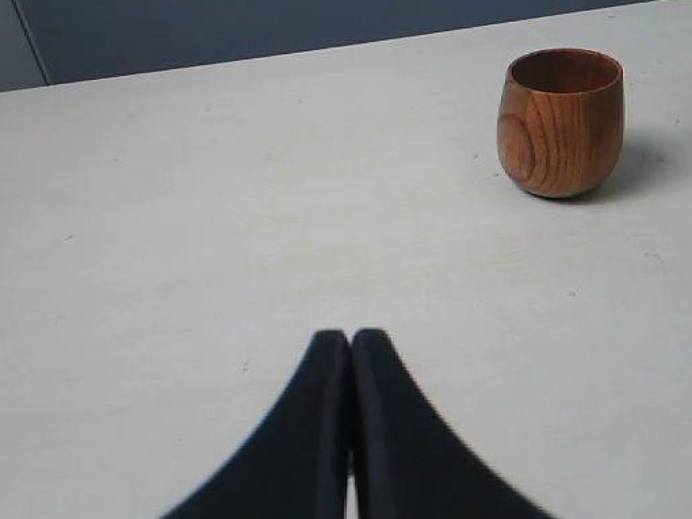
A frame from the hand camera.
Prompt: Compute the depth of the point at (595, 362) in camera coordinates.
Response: 34.5 centimeters

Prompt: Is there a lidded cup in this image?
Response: no

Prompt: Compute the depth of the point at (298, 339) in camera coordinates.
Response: 37.5 centimeters

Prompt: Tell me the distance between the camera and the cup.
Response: 40.9 centimeters

